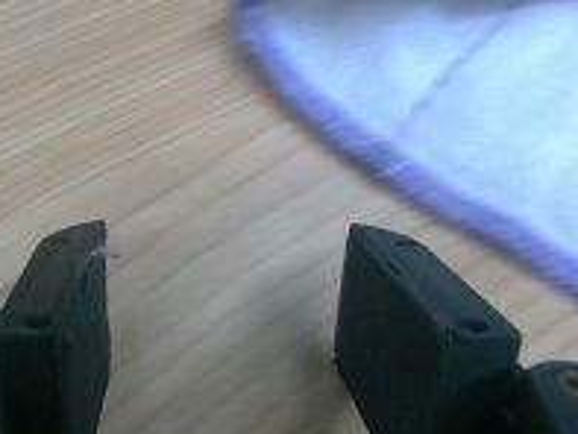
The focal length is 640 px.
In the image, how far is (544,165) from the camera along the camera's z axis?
5.57 inches

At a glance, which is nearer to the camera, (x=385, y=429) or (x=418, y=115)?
(x=385, y=429)

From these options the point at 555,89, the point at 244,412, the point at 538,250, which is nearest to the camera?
the point at 244,412

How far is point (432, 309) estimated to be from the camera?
77 mm

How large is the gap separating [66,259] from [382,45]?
9.1 centimetres

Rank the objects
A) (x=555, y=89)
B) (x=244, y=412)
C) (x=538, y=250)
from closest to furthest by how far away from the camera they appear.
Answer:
(x=244, y=412), (x=538, y=250), (x=555, y=89)

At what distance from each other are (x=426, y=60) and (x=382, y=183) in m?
0.032

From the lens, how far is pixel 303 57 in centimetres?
14.2

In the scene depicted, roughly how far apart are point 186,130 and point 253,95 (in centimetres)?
1.8

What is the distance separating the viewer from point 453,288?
0.270 ft

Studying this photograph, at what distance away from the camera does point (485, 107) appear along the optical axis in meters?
0.147

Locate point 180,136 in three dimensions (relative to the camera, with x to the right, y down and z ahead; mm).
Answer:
(-23, -17, 133)

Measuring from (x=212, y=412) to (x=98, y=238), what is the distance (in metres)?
0.036

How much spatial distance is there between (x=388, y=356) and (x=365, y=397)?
0.012 m

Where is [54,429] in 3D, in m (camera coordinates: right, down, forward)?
(-0.026, 0.024, 0.067)

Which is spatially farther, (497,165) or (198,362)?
(497,165)

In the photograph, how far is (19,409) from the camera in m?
0.066

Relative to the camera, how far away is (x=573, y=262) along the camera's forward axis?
0.130m

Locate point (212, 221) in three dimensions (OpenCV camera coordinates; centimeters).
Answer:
(-1.5, 0.1, 12.3)

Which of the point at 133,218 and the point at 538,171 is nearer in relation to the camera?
the point at 133,218

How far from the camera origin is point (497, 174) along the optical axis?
0.455 feet

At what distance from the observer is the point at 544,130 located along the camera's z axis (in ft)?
0.480

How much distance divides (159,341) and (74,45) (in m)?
0.074
